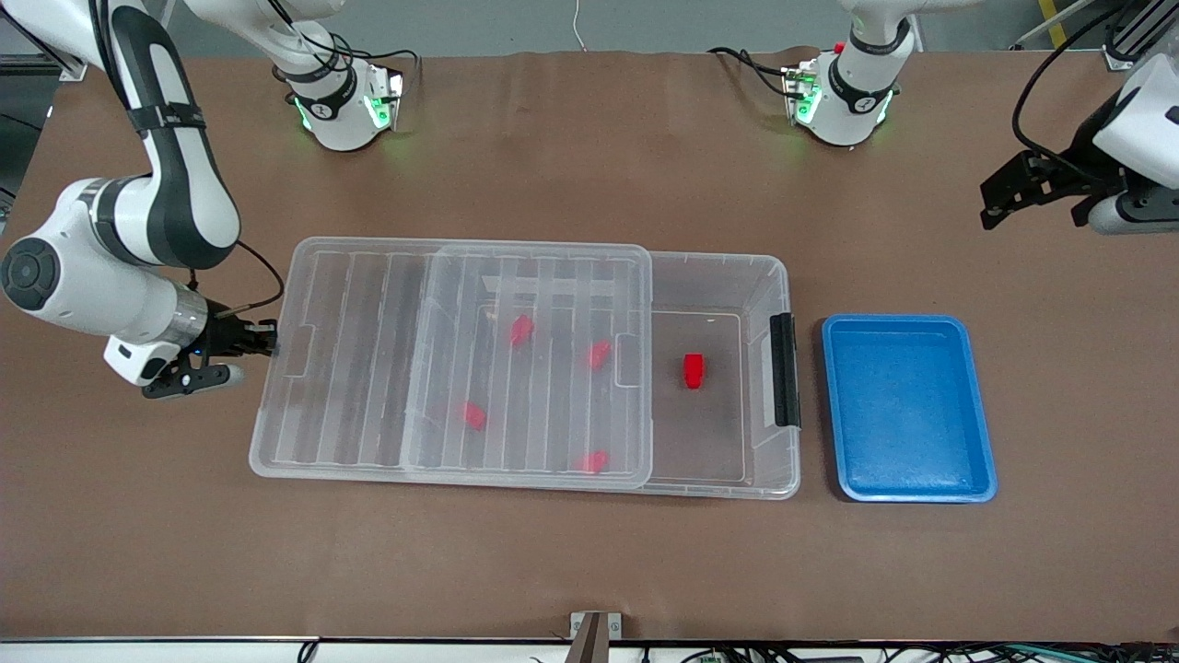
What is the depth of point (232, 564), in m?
1.012
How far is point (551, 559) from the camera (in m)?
1.008
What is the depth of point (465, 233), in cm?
122.6
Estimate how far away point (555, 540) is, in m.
1.016
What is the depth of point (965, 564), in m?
0.989
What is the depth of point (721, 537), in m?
1.014
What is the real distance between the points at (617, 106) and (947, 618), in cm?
113.6
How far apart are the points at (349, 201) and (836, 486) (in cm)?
109.0
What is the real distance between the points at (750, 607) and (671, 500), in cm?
20.4
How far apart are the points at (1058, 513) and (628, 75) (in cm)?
116.6
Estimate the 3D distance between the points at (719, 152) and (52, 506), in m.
1.400
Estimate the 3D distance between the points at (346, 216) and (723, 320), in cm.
79.2
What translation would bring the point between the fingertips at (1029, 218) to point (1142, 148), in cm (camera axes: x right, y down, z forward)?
-7.0, -1.0, -20.4
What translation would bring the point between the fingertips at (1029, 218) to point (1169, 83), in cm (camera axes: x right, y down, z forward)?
-5.2, -5.5, -20.4
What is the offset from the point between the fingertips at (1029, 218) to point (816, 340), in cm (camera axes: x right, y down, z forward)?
-2.7, 13.1, 50.8
